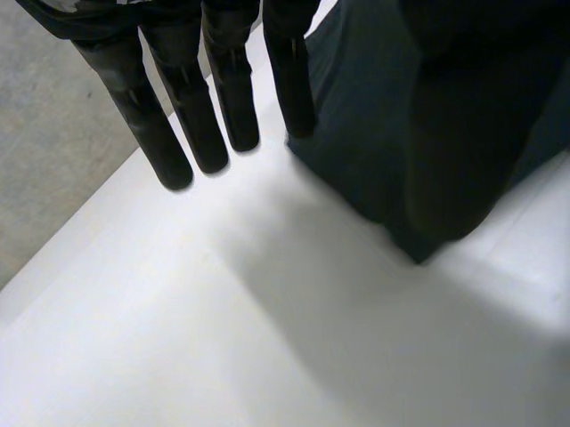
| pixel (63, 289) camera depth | 37 cm |
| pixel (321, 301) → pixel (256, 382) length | 5 cm |
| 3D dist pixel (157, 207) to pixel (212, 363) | 21 cm |
